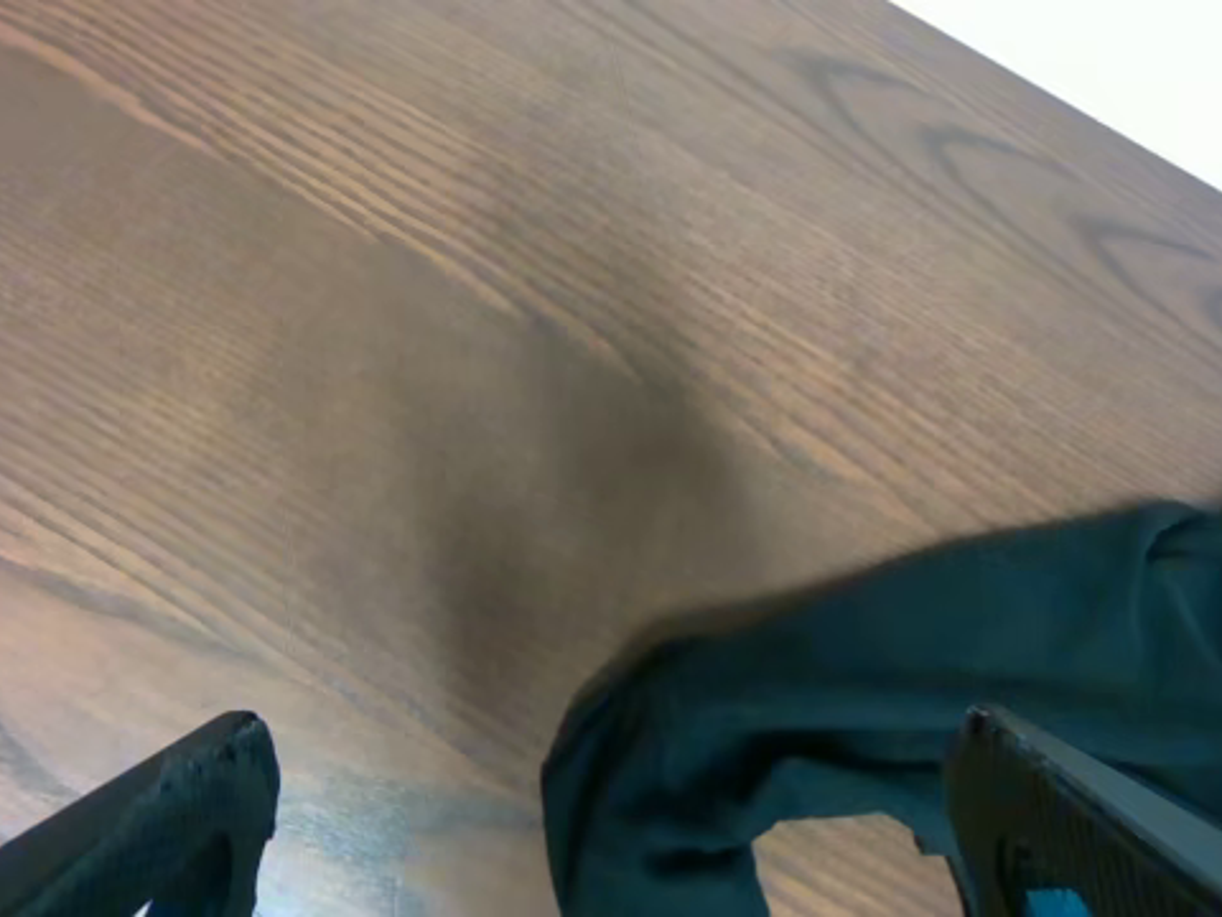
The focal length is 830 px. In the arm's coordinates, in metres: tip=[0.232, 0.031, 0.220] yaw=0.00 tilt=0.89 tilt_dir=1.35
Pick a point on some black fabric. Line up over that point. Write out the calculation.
Black fabric: pixel (1195, 635)
Where the gripper would land: (441, 790)
Error right in the picture ≈ 0.335 m
Error up in the picture ≈ 0.068 m
Picture right, in the arm's axes = (cos(yaw), sin(yaw)) = (cos(0.00), sin(0.00)) = (1.000, 0.000)
Picture up, in the arm's axes = (-sin(yaw), cos(yaw)) = (0.000, 1.000)
Move = error right × picture right + error up × picture up = 0.335 × (1.000, 0.000) + 0.068 × (0.000, 1.000) = (0.335, 0.068) m
New position = tip + move = (0.232, 0.031) + (0.335, 0.068) = (0.567, 0.099) m
Length of the move = √(0.335² + 0.068²) = 0.342 m
Lined up before moving (within 0.02 m)? 0.342 ≥ 0.02, so no
